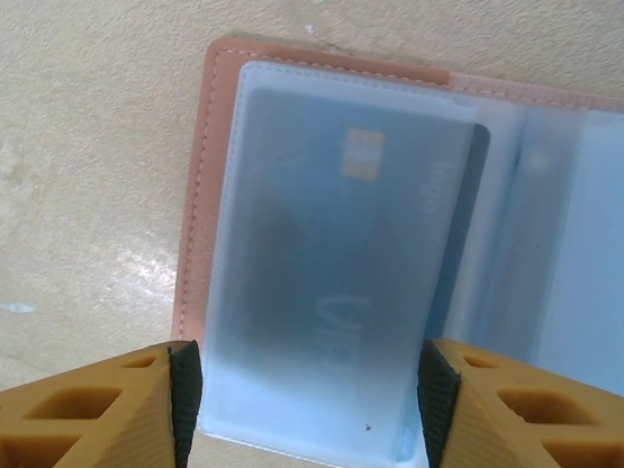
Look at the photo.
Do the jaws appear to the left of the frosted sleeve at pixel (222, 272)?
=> no
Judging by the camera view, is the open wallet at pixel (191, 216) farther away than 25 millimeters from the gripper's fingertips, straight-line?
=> yes
